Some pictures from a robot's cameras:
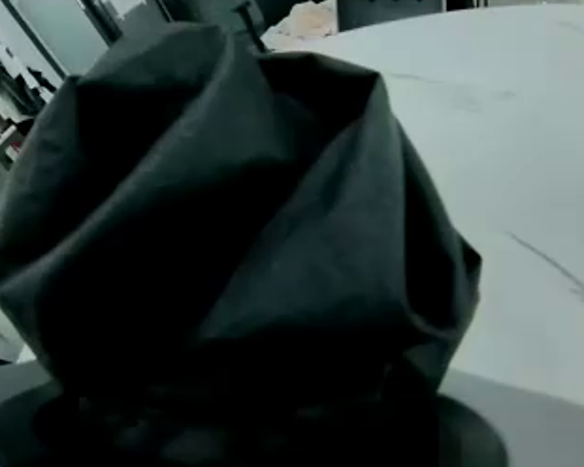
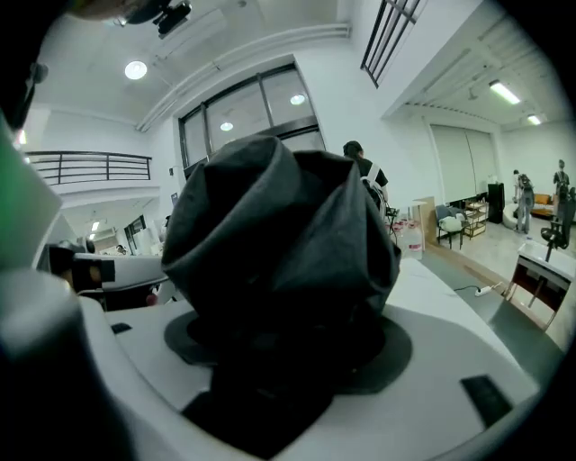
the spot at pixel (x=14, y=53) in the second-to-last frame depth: 1.82 meters
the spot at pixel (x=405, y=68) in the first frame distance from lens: 0.26 meters
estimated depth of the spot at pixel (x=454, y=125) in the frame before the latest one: 0.20 meters
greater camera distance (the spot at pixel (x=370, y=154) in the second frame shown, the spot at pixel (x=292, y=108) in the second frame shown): the spot at pixel (x=292, y=108) in the second frame shown
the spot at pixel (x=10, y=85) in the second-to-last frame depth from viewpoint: 1.87 meters
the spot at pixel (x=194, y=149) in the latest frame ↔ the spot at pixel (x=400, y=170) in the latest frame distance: 4.95 meters
